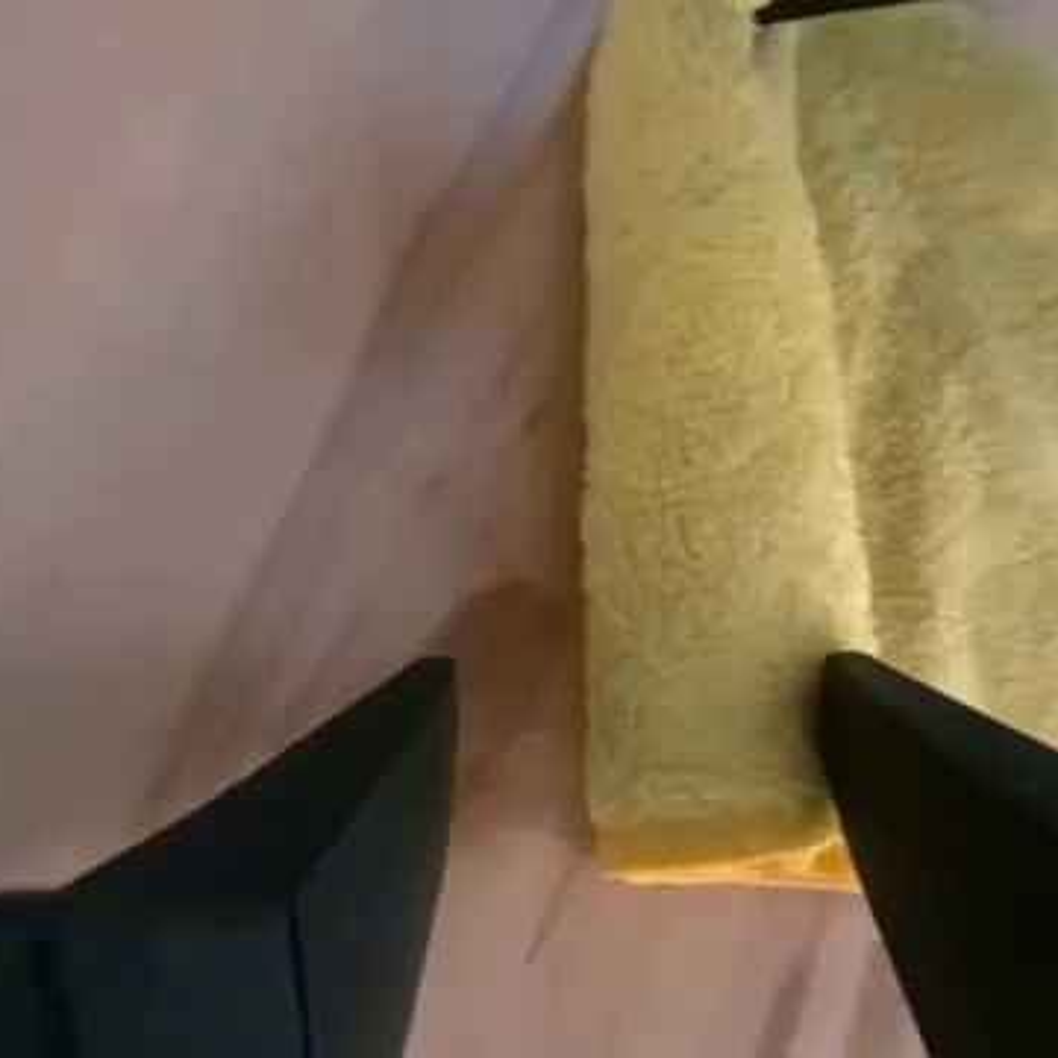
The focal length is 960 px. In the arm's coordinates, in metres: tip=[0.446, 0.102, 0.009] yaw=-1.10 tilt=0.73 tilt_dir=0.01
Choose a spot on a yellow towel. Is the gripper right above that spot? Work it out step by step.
Yellow towel: pixel (1030, 392)
Spot straight below the gripper: (638, 695)
Offset right in the picture ≈ 0.075 m
Offset up in the picture ≈ 0.052 m
Picture right, in the arm's axes = (cos(yaw), sin(yaw)) = (cos(-1.10), sin(-1.10)) = (0.454, -0.891)
Picture up, in the arm's axes = (-sin(yaw), cos(yaw)) = (0.891, 0.454)
Move = offset right × picture right + offset up × picture up = 0.075 × (0.454, -0.891) + 0.052 × (0.891, 0.454) = (0.080, -0.043) m
New position = tip + move = (0.446, 0.102) + (0.080, -0.043) = (0.526, 0.059) m
Distance to move = √(0.080² + (-0.043)²) = 0.091 m
Lined up (within 0.02 m)? 0.091 ≥ 0.02, so no
